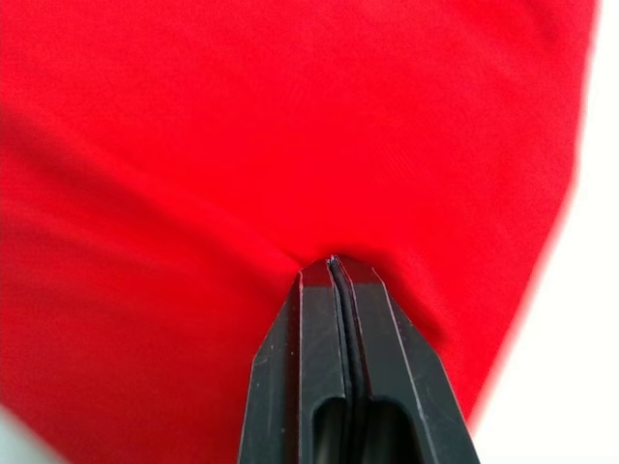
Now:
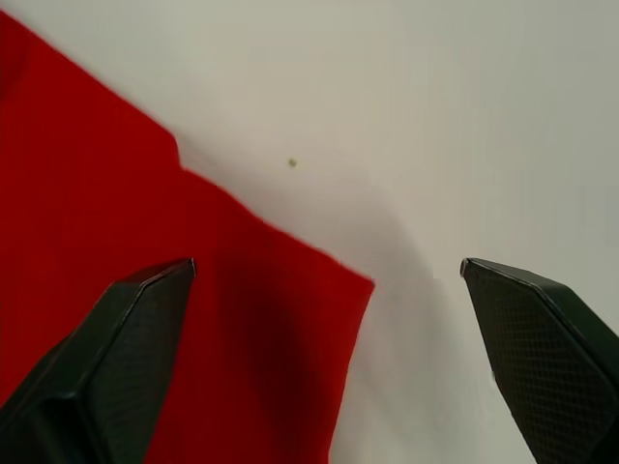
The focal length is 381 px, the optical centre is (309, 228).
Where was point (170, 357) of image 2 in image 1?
on the gripper
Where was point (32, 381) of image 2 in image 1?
on the gripper
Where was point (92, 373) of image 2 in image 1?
on the gripper
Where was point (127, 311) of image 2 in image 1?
on the gripper
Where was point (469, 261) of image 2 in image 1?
on the gripper
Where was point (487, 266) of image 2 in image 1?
on the gripper
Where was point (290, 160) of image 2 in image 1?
out of view
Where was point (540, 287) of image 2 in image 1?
on the gripper
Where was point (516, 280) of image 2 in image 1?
on the gripper
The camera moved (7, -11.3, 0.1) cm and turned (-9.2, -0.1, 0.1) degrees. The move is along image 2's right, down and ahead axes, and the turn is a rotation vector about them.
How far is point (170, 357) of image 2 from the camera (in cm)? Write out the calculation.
In image 1: it moves with the camera, so can't triangulate
Depth ≈ 8.0 cm
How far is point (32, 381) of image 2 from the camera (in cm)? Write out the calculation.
In image 1: it moves with the camera, so can't triangulate
Depth ≈ 5.5 cm
